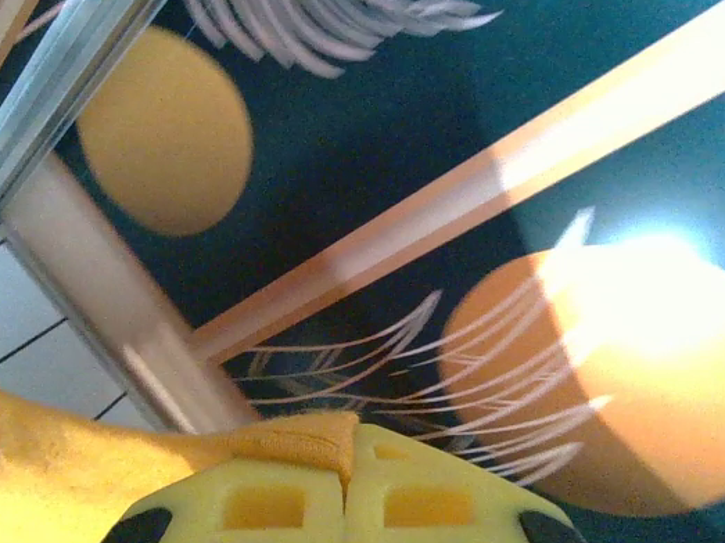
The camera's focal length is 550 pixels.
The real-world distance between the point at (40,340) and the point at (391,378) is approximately 34.6 centimetres.
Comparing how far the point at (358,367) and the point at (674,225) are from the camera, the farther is the point at (358,367).
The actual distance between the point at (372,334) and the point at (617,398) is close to 18.5 centimetres.
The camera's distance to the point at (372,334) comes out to 45.3 centimetres.
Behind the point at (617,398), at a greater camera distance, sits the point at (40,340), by 12.3 centimetres.
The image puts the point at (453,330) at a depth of 42.4 centimetres.
